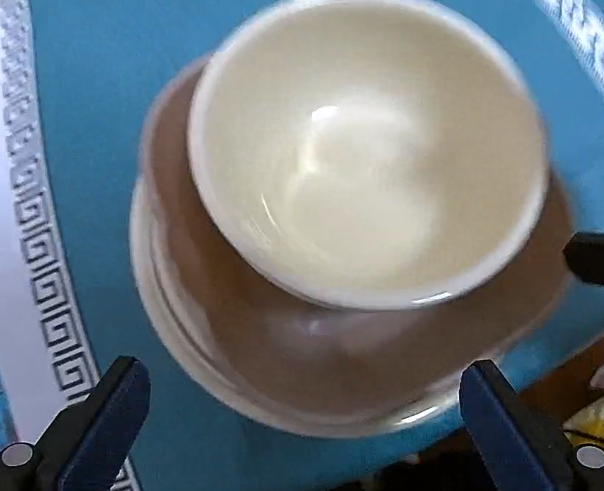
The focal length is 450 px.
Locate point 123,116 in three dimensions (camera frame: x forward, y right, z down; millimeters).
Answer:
(253, -109, -79)

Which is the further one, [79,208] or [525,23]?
[525,23]

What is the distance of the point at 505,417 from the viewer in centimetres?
8.0

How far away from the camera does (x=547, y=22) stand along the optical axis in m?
0.30

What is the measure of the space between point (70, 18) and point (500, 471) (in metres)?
0.36

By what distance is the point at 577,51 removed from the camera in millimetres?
298

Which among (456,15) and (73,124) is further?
(456,15)

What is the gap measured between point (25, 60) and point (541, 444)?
0.36m

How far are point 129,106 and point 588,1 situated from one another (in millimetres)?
412

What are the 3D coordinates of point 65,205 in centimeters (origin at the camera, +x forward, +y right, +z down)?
(23.5, -13.7, -2.4)

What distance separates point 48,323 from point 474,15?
1.177 ft

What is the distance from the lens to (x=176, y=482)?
198 mm

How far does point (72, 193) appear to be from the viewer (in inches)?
9.35

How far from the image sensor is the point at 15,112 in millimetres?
251

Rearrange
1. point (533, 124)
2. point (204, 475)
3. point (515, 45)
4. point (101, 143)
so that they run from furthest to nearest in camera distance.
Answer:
point (515, 45)
point (101, 143)
point (204, 475)
point (533, 124)

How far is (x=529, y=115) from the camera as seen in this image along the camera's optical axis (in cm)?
14.7

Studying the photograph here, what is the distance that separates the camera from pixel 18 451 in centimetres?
6.4

